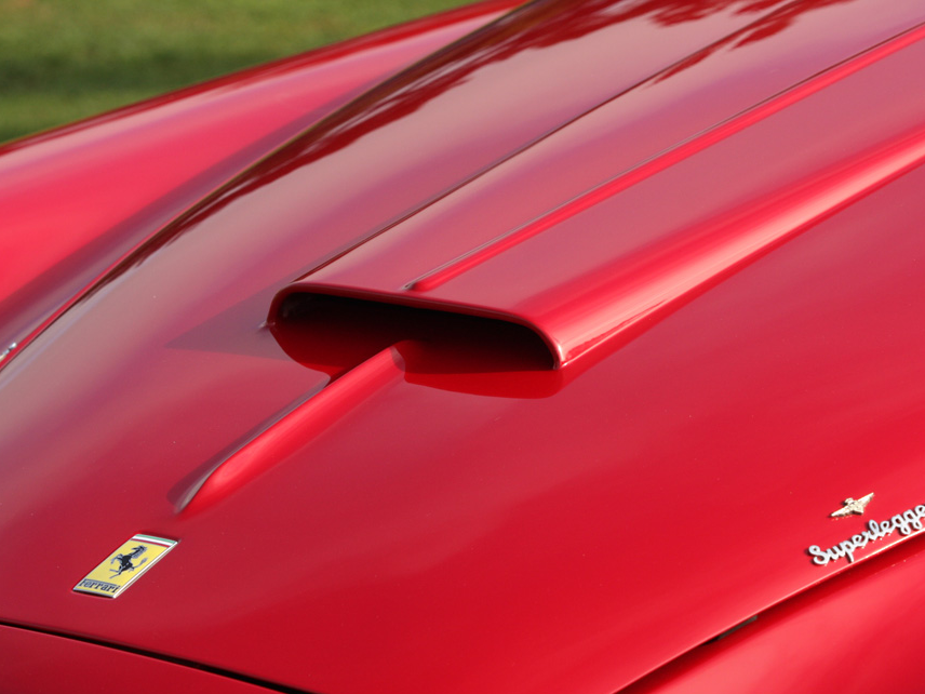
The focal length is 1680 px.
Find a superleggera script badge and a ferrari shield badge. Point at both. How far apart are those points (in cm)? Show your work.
Superleggera script badge: pixel (881, 531), depth ~ 124.8 cm
Ferrari shield badge: pixel (124, 565), depth ~ 132.4 cm
Gap in the image plane ~ 57.9 cm
Depth gap = 132.4 - 124.8 = 7.6 cm
Straight-line distance = sqrt(gap in the image plane**2 + depth gap**2) = sqrt(57.9**2 + 7.6**2) = 58.4 cm
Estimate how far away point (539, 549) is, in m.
1.26
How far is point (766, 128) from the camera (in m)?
1.59
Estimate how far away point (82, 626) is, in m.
1.28
